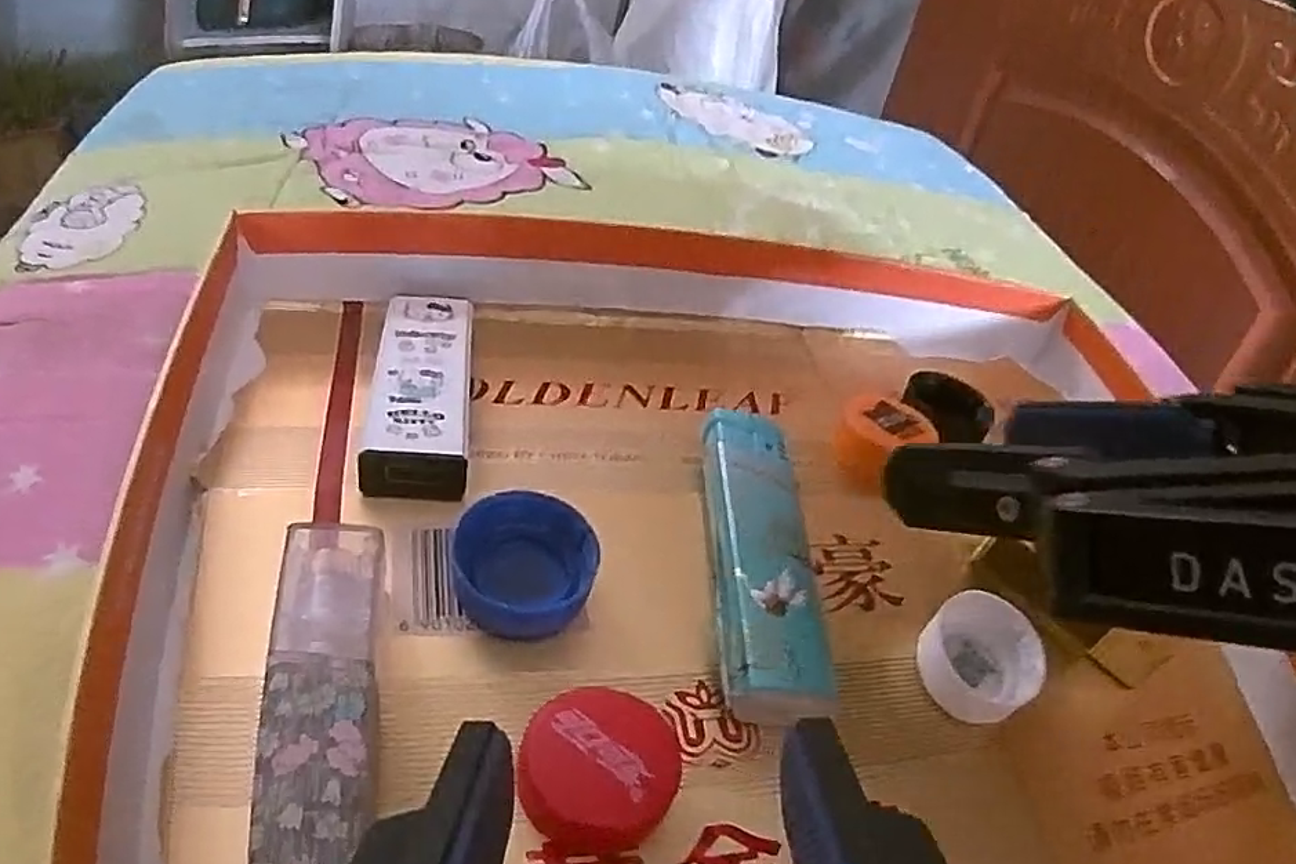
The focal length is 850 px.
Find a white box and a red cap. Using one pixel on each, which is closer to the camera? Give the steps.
White box: at (421, 396), depth: about 19.7 cm
Red cap: at (601, 776), depth: about 14.4 cm
Depths: 14.4 < 19.7
Answer: red cap
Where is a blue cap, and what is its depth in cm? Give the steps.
Position in the image: (525, 562)
Edges: (450, 566), (598, 566)
Apparent size = 598 - 450 = 148 px
Actual size: about 3.0 cm
Distance from the camera = focal length * actual size / apparent size = 850 * 3.0 / 148 = 17.2 cm
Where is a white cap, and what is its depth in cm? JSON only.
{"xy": [980, 659], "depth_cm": 18.7}
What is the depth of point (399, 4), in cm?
158.9
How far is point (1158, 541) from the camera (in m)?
0.11
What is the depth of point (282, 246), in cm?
22.3
